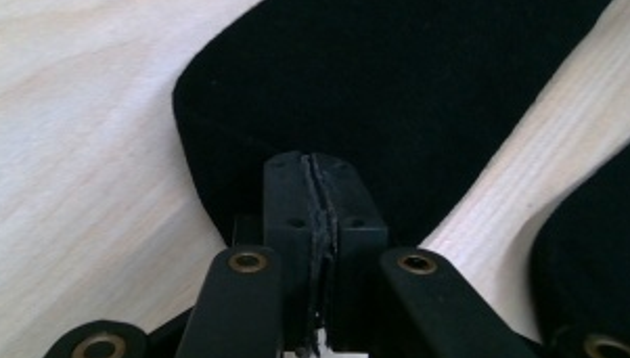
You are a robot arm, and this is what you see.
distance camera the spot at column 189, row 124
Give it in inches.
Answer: It's 4.1 in away.
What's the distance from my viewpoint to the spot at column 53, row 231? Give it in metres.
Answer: It's 0.098 m away.
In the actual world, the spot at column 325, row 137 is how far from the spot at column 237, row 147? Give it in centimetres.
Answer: The distance is about 2.1 cm.
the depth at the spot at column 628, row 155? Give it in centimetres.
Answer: 15.2 cm, roughly.
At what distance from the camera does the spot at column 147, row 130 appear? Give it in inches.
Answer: Its depth is about 4.4 in.
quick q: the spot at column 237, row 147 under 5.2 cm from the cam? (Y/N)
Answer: N
